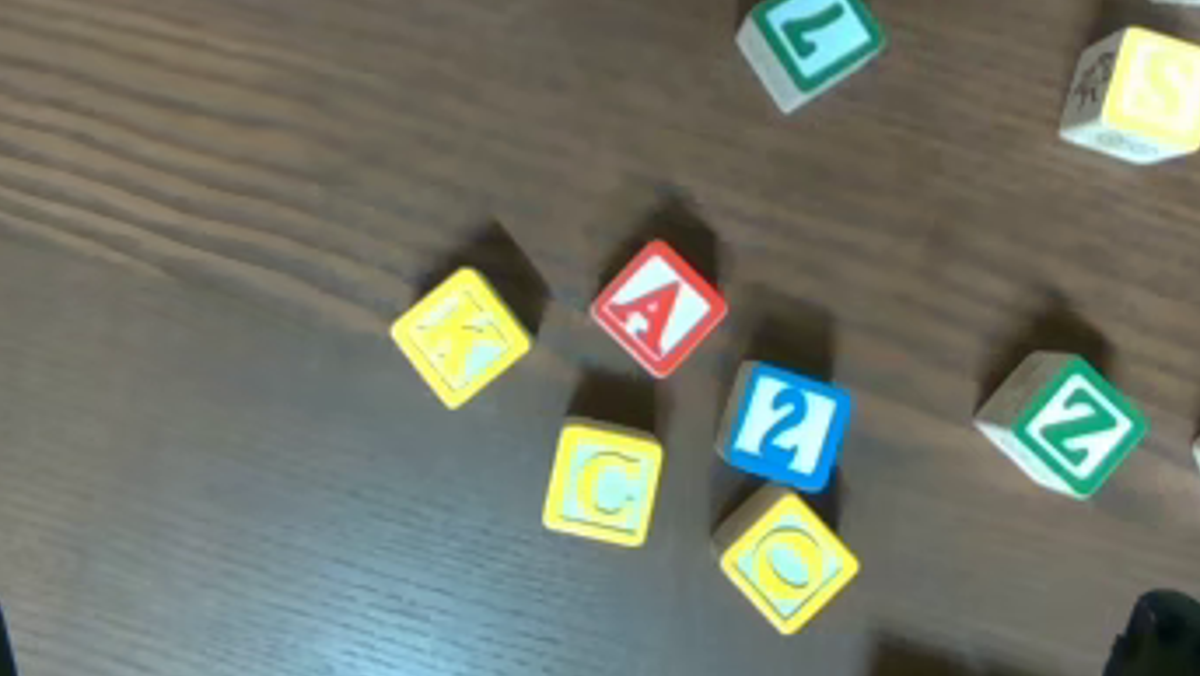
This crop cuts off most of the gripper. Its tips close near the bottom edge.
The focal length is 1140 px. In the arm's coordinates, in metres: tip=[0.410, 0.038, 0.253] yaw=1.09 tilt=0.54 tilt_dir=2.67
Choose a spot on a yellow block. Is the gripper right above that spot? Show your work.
Yellow block: pixel (606, 467)
Going straight down, the gripper lands at: (549, 437)
Error right in the image ≈ 0.017 m
Error up in the image ≈ -0.006 m
Image right, in the arm's axes = (cos(yaw), sin(yaw)) = (cos(1.09), sin(1.09)) = (0.462, 0.887)
Image up, in the arm's axes = (-sin(yaw), cos(yaw)) = (-0.887, 0.462)
Move = error right * image right + error up * image up = 0.017 * (0.462, 0.887) + (-0.006) * (-0.887, 0.462) = (0.013, 0.012) m
Goal = tip + move = (0.410, 0.038) + (0.013, 0.012) = (0.423, 0.050) m
Length of the move = sqrt(0.013^2 + 0.012^2) = 0.018 m
Lined up (within 0.02 m)? 0.018 < 0.02, so yes
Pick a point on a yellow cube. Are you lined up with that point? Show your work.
Yellow cube: pixel (460, 338)
Going straight down, the gripper lands at: (549, 437)
Error right in the image ≈ -0.026 m
Error up in the image ≈ 0.030 m
Image right, in the arm's axes = (cos(yaw), sin(yaw)) = (cos(1.09), sin(1.09)) = (0.462, 0.887)
Image up, in the arm's axes = (-sin(yaw), cos(yaw)) = (-0.887, 0.462)
Move = error right * image right + error up * image up = -0.026 * (0.462, 0.887) + 0.030 * (-0.887, 0.462) = (-0.039, -0.009) m
Goal = tip + move = (0.410, 0.038) + (-0.039, -0.009) = (0.371, 0.029) m
Length of the move = sqrt((-0.039)^2 + (-0.009)^2) = 0.040 m
Lined up (within 0.02 m)? 0.040 >= 0.02, so no
